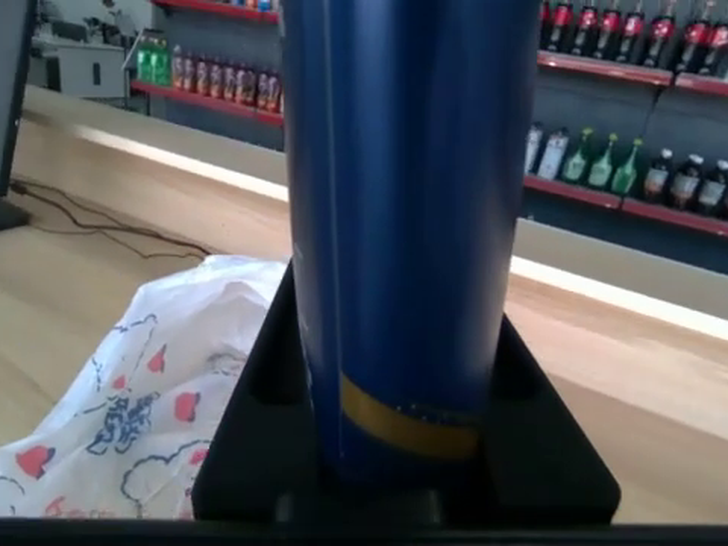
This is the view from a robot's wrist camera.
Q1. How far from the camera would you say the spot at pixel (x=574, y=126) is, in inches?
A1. 82.3

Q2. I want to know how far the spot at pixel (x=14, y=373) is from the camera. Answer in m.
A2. 0.453

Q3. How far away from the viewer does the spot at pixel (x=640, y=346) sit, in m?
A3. 0.576

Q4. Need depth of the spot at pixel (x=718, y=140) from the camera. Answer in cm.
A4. 190.1

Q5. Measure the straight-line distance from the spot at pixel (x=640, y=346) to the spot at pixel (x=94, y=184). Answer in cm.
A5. 88.3

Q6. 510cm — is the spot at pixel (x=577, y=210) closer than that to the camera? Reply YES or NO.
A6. YES

